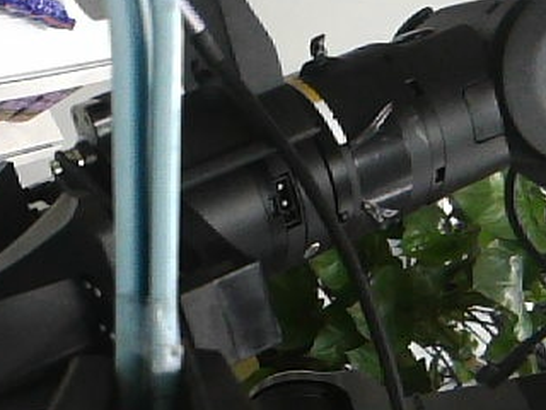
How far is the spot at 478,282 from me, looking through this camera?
154.8 cm

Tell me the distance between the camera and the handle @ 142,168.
11.1 cm

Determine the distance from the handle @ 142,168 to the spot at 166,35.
1.8 cm

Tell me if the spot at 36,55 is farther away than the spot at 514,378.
yep

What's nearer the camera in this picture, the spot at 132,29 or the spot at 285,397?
the spot at 132,29

